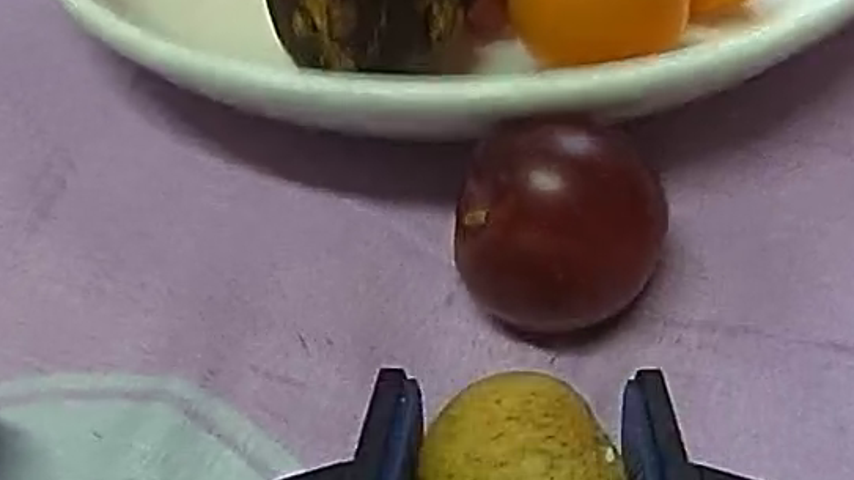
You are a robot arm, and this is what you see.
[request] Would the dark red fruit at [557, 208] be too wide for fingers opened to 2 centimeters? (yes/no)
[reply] yes
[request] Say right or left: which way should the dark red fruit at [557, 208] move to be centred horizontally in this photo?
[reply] left
